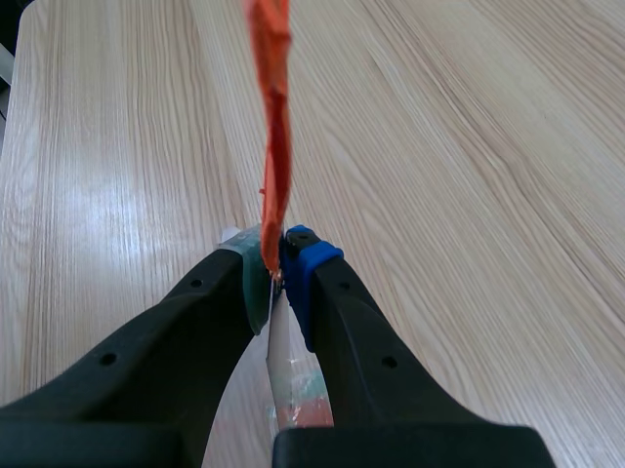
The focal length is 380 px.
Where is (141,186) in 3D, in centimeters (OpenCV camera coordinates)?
(-14.3, -3.7, 30.6)

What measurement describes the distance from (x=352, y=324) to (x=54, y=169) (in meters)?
0.35

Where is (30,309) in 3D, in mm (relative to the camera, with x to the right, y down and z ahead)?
(-204, 55, 267)

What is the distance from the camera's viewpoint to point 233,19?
15.69 inches

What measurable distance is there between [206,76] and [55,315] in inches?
9.45

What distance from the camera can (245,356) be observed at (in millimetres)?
227

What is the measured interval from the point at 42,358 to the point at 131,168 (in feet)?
0.51

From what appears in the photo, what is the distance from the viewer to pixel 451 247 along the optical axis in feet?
0.79

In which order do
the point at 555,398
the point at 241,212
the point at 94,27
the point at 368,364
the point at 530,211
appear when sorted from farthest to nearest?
the point at 94,27, the point at 241,212, the point at 530,211, the point at 555,398, the point at 368,364

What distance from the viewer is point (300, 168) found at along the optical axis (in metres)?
0.29

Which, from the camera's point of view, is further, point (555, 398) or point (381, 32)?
point (381, 32)

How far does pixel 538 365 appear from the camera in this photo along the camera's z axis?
20.2 cm

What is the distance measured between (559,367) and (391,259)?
10.7cm

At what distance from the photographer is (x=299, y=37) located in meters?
0.37

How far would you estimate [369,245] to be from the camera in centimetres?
25.1

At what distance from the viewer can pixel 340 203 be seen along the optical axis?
0.884ft

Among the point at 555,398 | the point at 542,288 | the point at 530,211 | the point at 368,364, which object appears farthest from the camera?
the point at 530,211

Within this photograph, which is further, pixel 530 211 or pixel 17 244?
pixel 17 244

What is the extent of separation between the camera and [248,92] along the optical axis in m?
0.34

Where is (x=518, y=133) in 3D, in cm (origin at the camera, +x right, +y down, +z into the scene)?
(14.4, -7.2, 27.4)

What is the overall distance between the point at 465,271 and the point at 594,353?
7.7 cm

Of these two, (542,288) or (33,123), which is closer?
(542,288)

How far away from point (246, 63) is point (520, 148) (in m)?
0.25
